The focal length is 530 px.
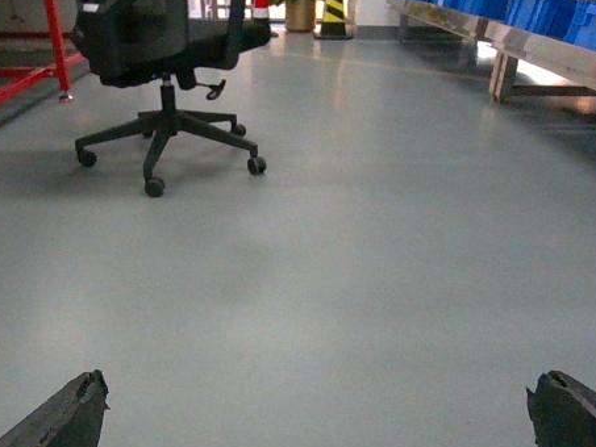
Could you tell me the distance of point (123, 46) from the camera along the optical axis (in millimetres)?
1501

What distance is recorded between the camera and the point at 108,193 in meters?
1.60

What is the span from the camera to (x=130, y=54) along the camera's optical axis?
4.938 feet

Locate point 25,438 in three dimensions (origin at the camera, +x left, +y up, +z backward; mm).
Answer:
(41, -33, -75)

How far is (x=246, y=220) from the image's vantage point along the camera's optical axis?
4.812 ft

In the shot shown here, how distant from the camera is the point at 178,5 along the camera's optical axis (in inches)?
57.89

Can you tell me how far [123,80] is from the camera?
160.9 centimetres

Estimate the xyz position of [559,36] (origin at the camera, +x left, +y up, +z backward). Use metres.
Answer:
(-0.968, 0.692, -2.065)

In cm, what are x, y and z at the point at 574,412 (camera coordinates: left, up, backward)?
(-4.5, -3.1, -8.6)

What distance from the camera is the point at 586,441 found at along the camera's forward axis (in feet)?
0.27

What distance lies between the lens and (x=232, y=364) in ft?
3.08

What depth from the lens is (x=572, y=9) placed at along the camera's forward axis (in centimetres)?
200.2
